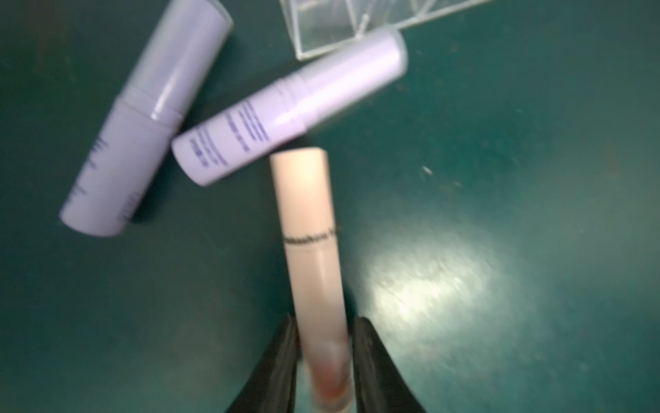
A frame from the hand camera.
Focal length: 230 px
Tell me the distance from the viewpoint to the point at (409, 110). Measure in inches. Approximately 3.6 inches
Please tell me the depth of the point at (471, 208) as seen from the camera. Measure in inches. Approximately 3.8 inches
depth of the point at (408, 252)
Measure in inches. Approximately 3.8 inches
quick check: the point at (79, 125) or the point at (519, 363) closer to cam? The point at (79, 125)
Estimate the camera's range to the point at (218, 307). Measure in inches. Approximately 3.7 inches
What is the true 3D distance from the point at (471, 208) to the point at (79, 125) in inches? Approximately 6.0 inches
What's the range from the camera to the point at (423, 100) in inches? Approximately 3.6 inches
What is the direct line distance between the point at (519, 363) and the point at (409, 110) in inches? Approximately 4.8 inches
